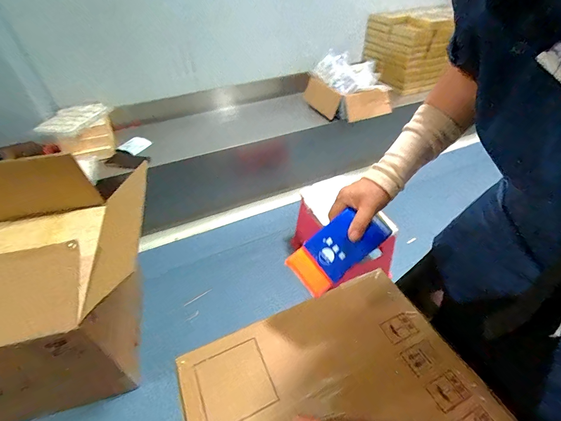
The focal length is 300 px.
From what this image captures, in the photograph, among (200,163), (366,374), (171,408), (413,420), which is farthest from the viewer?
(200,163)

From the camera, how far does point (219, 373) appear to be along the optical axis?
44.9cm

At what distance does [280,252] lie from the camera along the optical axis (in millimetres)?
1296

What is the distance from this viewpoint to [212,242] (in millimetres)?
1305

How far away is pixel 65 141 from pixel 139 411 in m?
0.938

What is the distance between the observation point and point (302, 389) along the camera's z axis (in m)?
0.433

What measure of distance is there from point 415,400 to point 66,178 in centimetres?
106.6

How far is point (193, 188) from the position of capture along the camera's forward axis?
1259 mm

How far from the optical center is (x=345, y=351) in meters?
0.471

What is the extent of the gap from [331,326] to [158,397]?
734 mm

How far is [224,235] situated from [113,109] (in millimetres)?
707

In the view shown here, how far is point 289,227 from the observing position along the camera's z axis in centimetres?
133.7

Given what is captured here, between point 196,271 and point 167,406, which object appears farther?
point 196,271

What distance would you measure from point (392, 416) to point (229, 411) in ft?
0.745

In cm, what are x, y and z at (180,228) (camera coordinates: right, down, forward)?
(-44.5, 8.2, 131.3)

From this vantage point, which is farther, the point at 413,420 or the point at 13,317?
the point at 13,317

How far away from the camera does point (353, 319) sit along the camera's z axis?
50.7cm

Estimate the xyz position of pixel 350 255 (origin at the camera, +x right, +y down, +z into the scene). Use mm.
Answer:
(100, 65, 427)

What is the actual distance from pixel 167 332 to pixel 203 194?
0.570 m

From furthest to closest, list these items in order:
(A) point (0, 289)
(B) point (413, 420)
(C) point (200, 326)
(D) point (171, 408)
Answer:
(C) point (200, 326) > (D) point (171, 408) > (A) point (0, 289) > (B) point (413, 420)

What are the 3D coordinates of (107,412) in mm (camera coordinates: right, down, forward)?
(-504, 587, 859)

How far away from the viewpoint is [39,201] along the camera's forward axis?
3.149 feet

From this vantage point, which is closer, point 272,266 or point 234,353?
point 234,353
